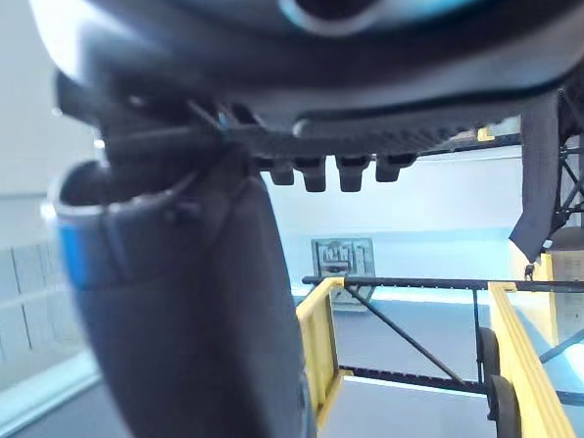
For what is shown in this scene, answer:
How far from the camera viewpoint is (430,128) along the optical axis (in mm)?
72

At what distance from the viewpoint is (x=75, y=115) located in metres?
0.068

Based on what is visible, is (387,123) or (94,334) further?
(387,123)

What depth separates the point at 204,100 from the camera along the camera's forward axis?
0.070 m

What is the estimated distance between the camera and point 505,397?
657 mm

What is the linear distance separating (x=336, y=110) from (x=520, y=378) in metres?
0.791

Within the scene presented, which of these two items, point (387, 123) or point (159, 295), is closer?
point (159, 295)

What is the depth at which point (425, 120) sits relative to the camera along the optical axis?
6.9 centimetres

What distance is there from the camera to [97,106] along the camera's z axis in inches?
2.60

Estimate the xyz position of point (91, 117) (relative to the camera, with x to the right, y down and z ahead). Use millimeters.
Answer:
(-44, -22, 66)

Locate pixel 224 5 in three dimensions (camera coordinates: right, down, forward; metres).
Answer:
(-0.013, -0.042, 0.058)

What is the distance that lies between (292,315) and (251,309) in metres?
0.025

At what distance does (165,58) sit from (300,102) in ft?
0.100

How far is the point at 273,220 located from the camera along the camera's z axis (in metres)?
0.079

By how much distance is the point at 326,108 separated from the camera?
73mm

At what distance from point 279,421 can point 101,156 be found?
75 mm

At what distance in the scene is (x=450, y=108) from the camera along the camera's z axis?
0.207 feet

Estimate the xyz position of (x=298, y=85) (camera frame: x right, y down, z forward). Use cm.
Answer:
(0.1, -2.9, 6.5)

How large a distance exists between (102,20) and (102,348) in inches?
2.46

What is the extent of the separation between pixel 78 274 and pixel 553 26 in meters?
0.093
